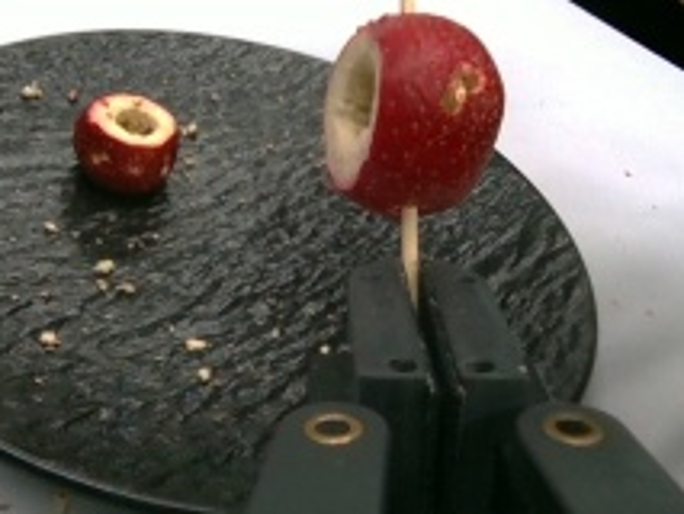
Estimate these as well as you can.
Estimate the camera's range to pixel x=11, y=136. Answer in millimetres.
208 millimetres.
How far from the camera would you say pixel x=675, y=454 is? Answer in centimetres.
19.8 centimetres.
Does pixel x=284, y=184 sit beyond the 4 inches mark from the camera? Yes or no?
Yes.
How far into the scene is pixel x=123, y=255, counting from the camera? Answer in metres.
0.189 metres.
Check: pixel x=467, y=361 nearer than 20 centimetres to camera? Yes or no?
Yes.
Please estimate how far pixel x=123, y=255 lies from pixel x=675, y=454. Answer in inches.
6.5 inches.
